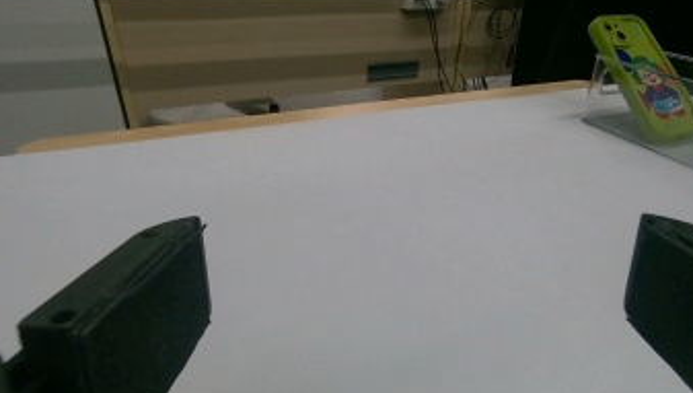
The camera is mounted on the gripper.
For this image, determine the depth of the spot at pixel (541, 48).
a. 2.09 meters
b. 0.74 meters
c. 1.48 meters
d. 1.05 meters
c
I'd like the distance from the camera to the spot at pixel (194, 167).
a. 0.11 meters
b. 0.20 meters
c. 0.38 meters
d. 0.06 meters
c
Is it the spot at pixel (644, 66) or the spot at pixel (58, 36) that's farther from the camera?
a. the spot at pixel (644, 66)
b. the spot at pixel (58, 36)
b
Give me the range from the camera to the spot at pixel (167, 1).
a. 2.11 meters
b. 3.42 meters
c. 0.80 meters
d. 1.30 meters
d
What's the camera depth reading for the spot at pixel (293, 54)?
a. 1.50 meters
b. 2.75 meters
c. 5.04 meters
a
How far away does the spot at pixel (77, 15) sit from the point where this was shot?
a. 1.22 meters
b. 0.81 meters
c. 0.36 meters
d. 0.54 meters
a
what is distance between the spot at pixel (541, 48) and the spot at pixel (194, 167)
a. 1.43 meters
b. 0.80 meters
a
